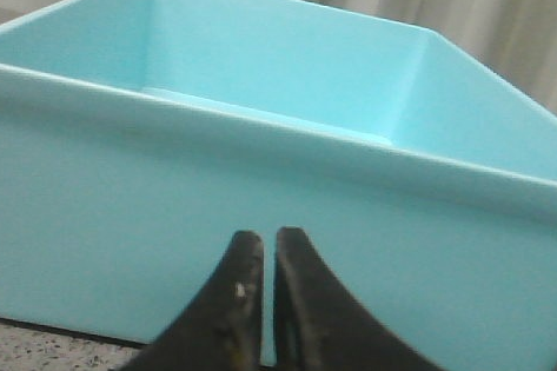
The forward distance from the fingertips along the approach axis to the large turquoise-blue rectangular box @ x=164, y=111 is 7.7 cm.
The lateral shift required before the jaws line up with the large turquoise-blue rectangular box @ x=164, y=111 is 3.1 cm to the left.
